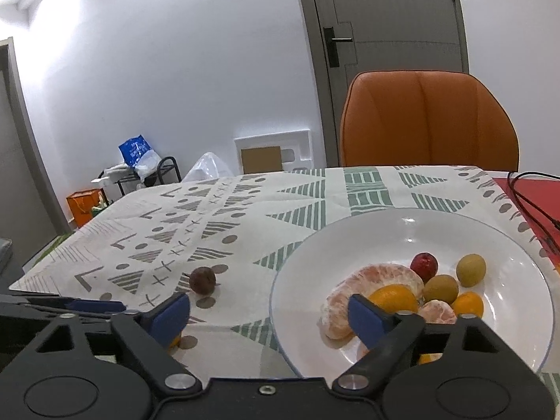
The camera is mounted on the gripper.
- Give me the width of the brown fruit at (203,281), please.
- I'd estimate 2.5 centimeters.
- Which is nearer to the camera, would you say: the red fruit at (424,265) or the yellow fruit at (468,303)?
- The yellow fruit, I think.
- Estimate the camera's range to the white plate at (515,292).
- Close to 15.9 centimeters.
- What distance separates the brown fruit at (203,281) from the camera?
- It's roughly 26.4 centimeters from the lens.
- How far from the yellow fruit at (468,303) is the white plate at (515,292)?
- Somewhere around 4.7 centimeters.
